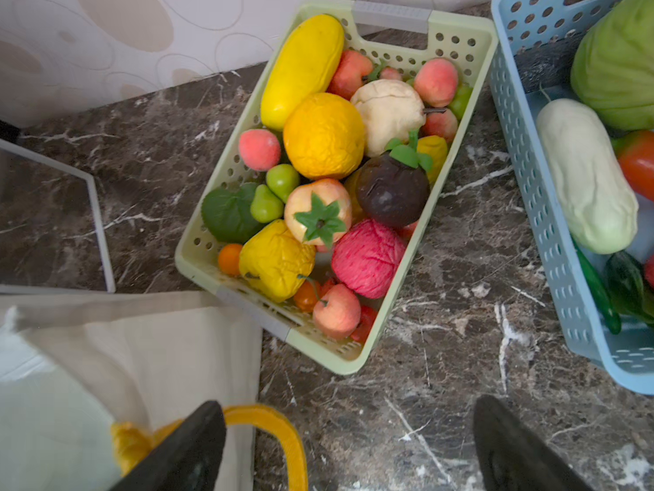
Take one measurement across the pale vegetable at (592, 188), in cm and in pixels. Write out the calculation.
Physical size ~ 12.4 cm
Edge pixels: (558, 99), (617, 251)
Apparent size = sqrt((617 - 558)**2 + (251 - 99)**2) = 163 px
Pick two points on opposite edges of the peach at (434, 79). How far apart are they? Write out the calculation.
Physical size ~ 3.9 cm
Edge pixels: (420, 70), (455, 93)
Apparent size = sqrt((455 - 420)**2 + (93 - 70)**2) = 42 px
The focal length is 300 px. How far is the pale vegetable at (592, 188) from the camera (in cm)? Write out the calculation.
Depth = focal length * physical size / apparent size = 300 * 12.4 / 163 = 22.8 cm
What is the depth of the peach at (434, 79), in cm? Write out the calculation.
Depth = focal length * physical size / apparent size = 300 * 3.9 / 42 = 27.9 cm
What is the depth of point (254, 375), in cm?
31.7
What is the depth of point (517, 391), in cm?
25.7
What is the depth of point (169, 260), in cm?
39.8
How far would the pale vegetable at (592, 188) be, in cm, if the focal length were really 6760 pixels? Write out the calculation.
Depth = focal length * physical size / apparent size = 6760 * 12.4 / 163 = 514.3 cm
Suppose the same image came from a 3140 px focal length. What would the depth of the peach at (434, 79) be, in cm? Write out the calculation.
Depth = focal length * physical size / apparent size = 3140 * 3.9 / 42 = 291.6 cm
